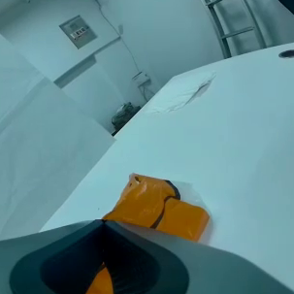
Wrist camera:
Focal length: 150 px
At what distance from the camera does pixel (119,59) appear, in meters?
approx. 2.208 meters
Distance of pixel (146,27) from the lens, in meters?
approx. 1.772 meters
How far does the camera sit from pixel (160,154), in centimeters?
approx. 26.5 centimeters
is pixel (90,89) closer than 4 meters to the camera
yes
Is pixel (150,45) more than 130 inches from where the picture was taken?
no
